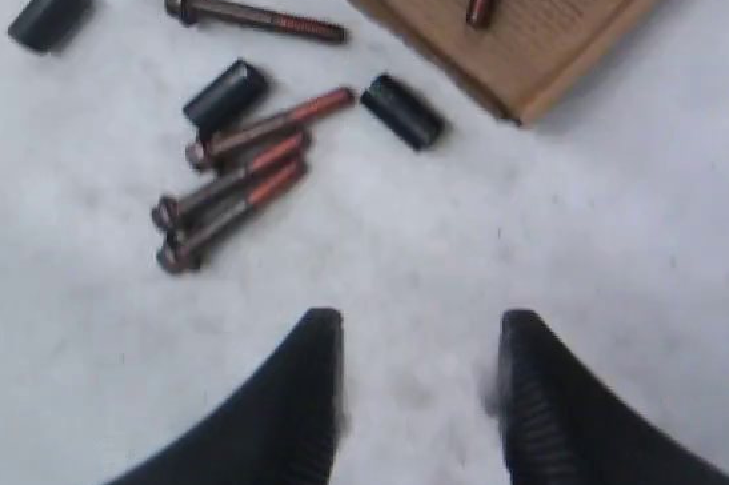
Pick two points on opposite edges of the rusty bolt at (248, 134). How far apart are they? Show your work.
True size ≈ 7.4 cm
Opposite edges: (188, 161), (350, 89)
Size in pixels = √((350 − 188)² + (161 − 89)²) = 177 px
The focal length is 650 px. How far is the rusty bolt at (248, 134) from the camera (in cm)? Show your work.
Distance from the camera = focal length × true size ÷ size in pixels = 650 × 7.4 ÷ 177 = 27.2 cm
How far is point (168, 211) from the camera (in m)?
0.274
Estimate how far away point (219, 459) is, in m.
0.070
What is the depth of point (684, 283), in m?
0.263
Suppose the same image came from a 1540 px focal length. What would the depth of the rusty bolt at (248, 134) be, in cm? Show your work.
Distance from the camera = focal length × true size ÷ size in pixels = 1540 × 7.4 ÷ 177 = 64.4 cm
